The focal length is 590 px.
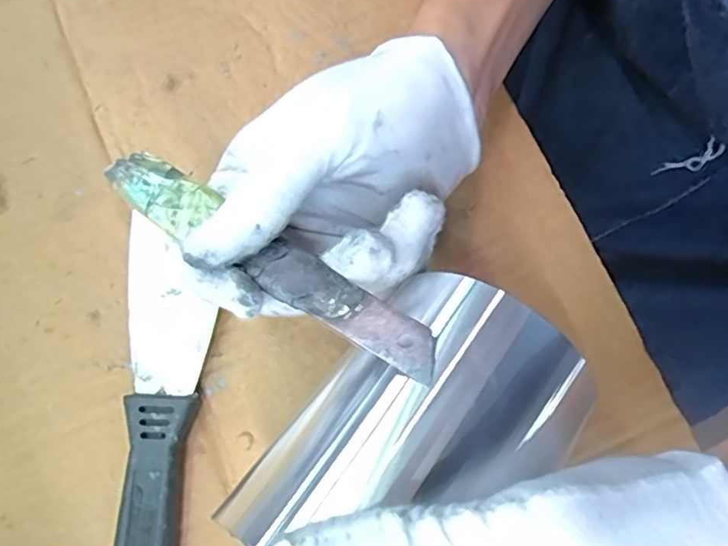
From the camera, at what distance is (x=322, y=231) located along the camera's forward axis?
0.23m

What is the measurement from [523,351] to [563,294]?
0.283 ft

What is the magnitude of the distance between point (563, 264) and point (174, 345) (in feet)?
0.62

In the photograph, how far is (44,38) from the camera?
330mm

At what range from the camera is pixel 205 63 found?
0.32 m

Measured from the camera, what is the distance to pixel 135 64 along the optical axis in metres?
0.32

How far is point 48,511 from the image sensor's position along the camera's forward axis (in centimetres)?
26.4

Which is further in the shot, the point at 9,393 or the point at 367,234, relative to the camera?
the point at 9,393

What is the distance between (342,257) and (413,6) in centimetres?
19.3

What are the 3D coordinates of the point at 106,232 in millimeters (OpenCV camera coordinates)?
(-129, -20, 299)

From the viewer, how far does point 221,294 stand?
19.4cm

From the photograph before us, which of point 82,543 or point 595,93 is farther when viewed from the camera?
point 595,93

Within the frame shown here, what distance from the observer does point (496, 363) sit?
0.20 meters

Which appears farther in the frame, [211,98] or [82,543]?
[211,98]

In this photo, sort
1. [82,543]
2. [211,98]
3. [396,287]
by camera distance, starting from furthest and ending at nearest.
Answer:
[211,98] → [82,543] → [396,287]

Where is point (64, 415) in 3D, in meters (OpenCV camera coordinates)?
(-0.138, 0.066, 0.275)

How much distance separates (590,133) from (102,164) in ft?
0.95

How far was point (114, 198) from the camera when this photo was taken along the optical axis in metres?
0.30

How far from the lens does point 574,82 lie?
1.264 ft

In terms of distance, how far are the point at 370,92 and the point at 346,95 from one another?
0.01m

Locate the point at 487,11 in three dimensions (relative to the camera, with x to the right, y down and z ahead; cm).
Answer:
(5.4, -11.4, 25.9)

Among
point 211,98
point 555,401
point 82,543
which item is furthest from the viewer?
point 211,98

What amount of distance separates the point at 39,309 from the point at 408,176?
0.19 meters
